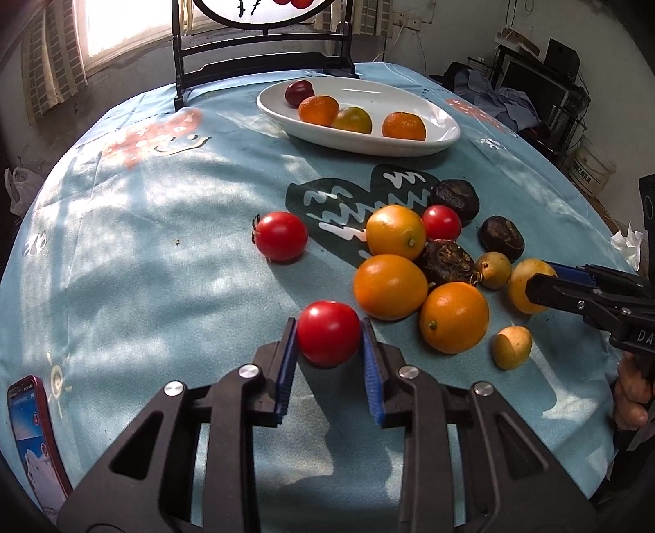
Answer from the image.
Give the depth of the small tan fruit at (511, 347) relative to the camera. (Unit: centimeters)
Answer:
10.6 cm
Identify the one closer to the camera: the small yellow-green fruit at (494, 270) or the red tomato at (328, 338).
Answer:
The red tomato
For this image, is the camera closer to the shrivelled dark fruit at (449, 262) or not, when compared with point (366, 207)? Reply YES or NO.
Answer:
YES
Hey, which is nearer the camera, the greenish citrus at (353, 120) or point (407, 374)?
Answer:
Point (407, 374)
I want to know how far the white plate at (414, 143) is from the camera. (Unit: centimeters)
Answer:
19.5 cm
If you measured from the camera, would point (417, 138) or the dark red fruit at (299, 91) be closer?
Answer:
Point (417, 138)
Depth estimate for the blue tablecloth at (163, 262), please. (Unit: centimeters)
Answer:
14.3 cm
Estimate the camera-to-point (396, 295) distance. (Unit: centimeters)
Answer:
11.9 cm
